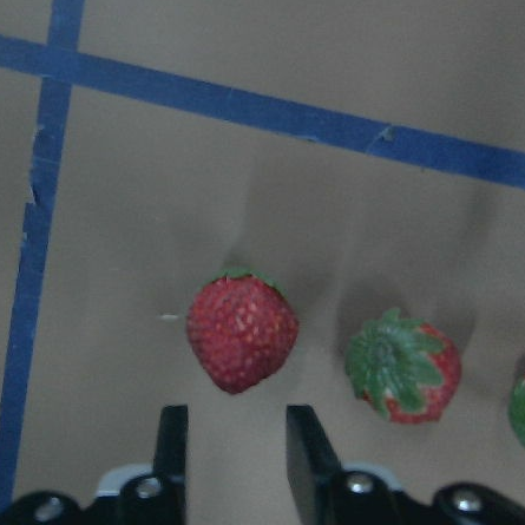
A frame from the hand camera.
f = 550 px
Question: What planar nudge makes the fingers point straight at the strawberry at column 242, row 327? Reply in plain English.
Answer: 0.1 cm to the right and 3.4 cm up in the gripper's frame.

